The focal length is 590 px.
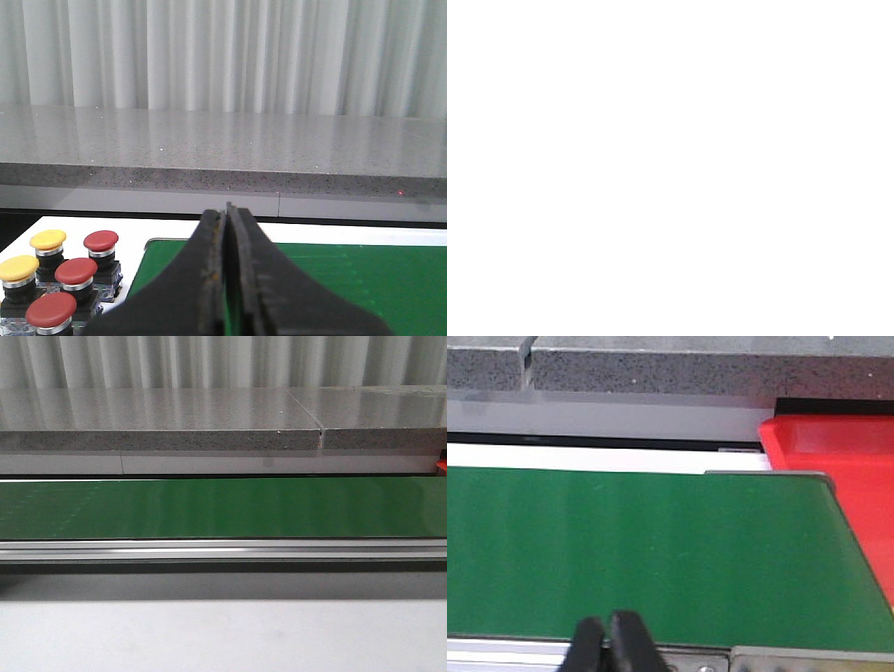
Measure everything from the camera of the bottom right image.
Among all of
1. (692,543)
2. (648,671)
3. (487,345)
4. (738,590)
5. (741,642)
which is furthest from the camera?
(487,345)

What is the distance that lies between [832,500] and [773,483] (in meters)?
0.035

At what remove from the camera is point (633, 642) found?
0.325 ft

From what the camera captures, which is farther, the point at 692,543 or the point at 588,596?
the point at 692,543

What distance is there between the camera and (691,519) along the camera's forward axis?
33.2 centimetres

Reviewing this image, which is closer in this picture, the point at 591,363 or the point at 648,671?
the point at 648,671

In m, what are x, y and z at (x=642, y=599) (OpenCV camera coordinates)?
(-0.013, 0.044, 0.273)

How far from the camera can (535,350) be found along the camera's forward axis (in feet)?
1.643

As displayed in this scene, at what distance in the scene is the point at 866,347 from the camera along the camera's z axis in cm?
52.6

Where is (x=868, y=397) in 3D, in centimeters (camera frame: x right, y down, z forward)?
(16.3, -8.9, 52.3)

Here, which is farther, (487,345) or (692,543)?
(487,345)

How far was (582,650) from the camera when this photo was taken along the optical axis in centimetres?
9.6

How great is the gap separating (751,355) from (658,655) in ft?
1.437

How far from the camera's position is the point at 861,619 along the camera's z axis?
10.62 inches

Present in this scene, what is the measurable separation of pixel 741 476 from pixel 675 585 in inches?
4.59

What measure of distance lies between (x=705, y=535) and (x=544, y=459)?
0.843ft

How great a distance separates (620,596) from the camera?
274 millimetres

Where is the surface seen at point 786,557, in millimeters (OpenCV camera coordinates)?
(57, 27, 307)

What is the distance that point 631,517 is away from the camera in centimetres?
33.1

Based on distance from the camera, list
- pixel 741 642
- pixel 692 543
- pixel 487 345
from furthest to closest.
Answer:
pixel 487 345
pixel 692 543
pixel 741 642

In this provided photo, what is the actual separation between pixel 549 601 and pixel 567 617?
14mm

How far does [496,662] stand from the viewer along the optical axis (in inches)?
9.84

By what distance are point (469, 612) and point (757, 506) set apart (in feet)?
0.561
